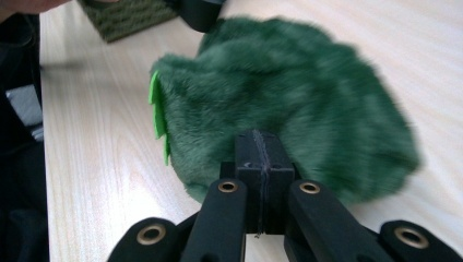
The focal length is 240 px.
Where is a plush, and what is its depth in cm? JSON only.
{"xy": [275, 80], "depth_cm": 12.9}
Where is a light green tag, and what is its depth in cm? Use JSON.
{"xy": [155, 98], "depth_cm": 11.5}
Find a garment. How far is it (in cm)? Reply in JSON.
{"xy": [23, 190], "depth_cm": 29.5}
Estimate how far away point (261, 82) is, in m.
0.129
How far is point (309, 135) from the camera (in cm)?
10.4
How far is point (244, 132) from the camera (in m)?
0.107
